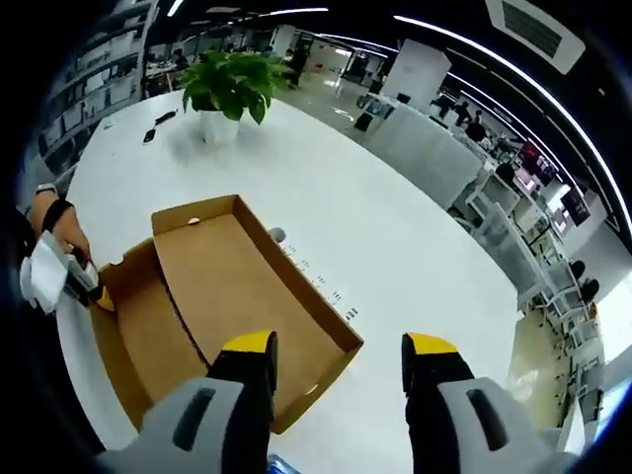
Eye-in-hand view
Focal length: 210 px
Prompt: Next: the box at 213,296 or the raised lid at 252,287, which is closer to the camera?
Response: box

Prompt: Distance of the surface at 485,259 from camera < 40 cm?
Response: no

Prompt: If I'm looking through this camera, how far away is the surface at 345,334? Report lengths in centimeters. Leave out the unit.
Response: 24.3

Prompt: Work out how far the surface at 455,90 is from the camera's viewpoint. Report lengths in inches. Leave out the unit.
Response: 126.5

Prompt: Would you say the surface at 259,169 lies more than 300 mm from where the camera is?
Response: yes

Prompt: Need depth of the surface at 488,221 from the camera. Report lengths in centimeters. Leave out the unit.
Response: 76.1

